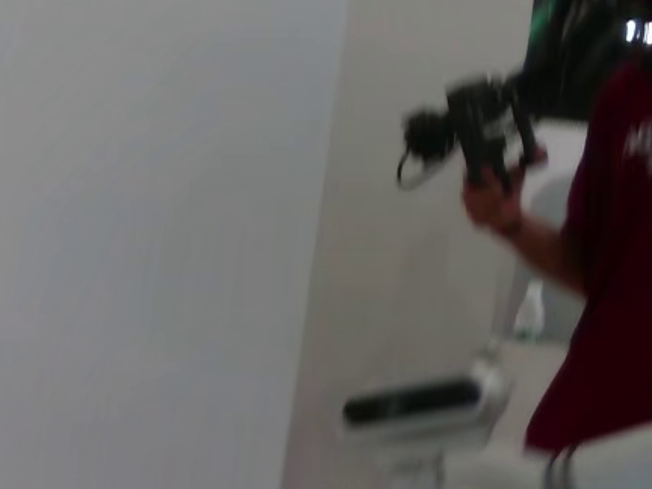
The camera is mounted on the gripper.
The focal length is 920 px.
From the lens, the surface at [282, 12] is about 89.9 centimetres away.
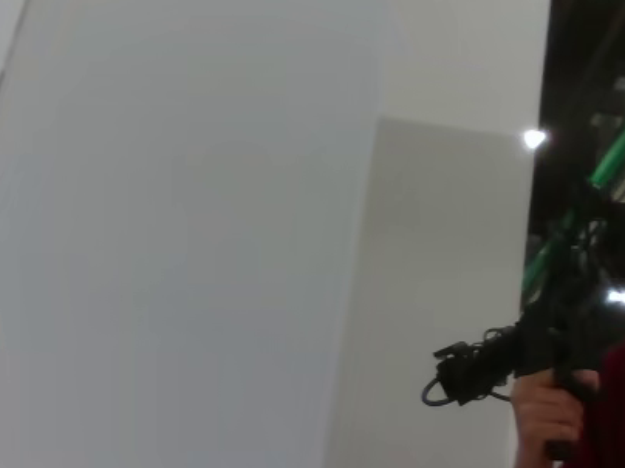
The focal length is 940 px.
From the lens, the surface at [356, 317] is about 211.9 centimetres away.
